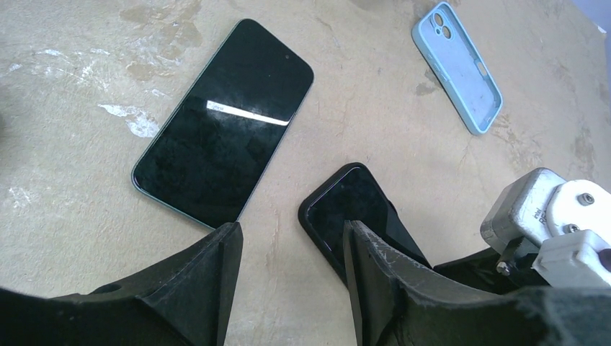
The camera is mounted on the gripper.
What's the distance to the point at (x=224, y=117) from the camera position in centimeters? Answer in a sentence.
It's roughly 21.0 centimeters from the lens.
Tell me how far into the scene the point at (x=160, y=233) sits, measured from the camera. (Unit: centimeters) Answer in a sentence.
The point at (x=160, y=233) sits about 19.0 centimeters away.
Camera-to-point at (x=330, y=182) range in centimeters? Tell me briefly.
25.0 centimeters from the camera.
Distance of the point at (x=380, y=204) from the lens in centimeters? Tell me briefly.
27.7 centimeters, roughly.
Hey, which is nearer the camera, the point at (x=550, y=56) or the point at (x=184, y=226)? Tell me briefly.
The point at (x=184, y=226), by the look of it.
How far off is the point at (x=144, y=96) from whoever took this picture in centimeters? Answer in a sentence.
That's 19.3 centimeters.
